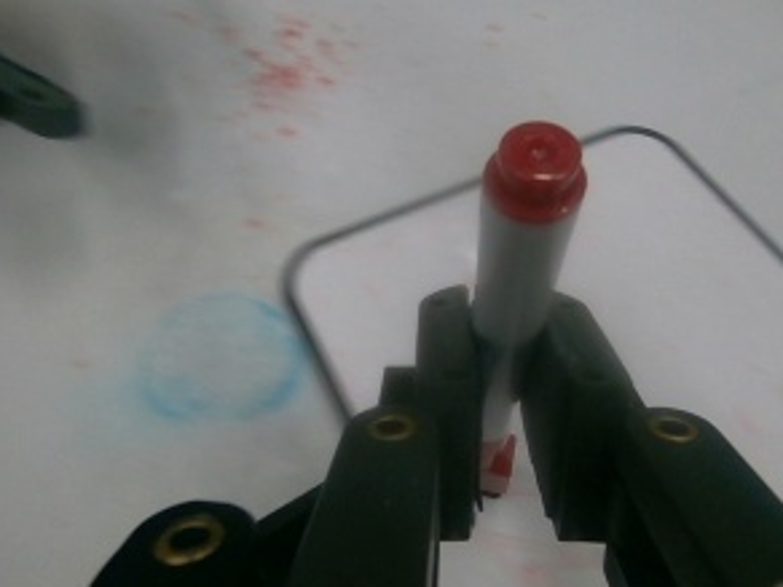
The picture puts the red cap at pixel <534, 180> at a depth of 6.7 cm.
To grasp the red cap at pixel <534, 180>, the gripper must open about 1.1 cm.
